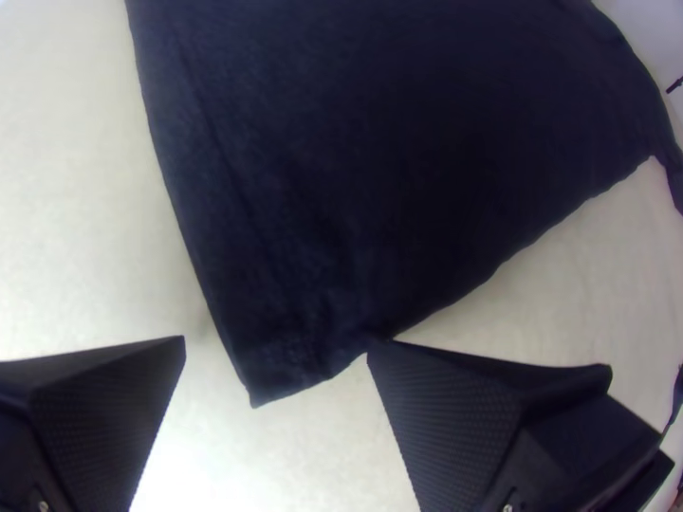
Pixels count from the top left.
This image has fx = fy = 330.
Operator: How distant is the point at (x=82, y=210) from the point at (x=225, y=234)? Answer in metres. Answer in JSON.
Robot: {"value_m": 0.075}
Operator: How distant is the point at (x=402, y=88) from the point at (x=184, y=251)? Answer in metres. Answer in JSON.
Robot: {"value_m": 0.129}
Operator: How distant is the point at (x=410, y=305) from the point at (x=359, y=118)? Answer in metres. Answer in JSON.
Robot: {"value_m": 0.083}
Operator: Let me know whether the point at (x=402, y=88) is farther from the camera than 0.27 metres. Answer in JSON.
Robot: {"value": false}
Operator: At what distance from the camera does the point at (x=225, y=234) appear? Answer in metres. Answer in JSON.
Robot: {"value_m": 0.116}
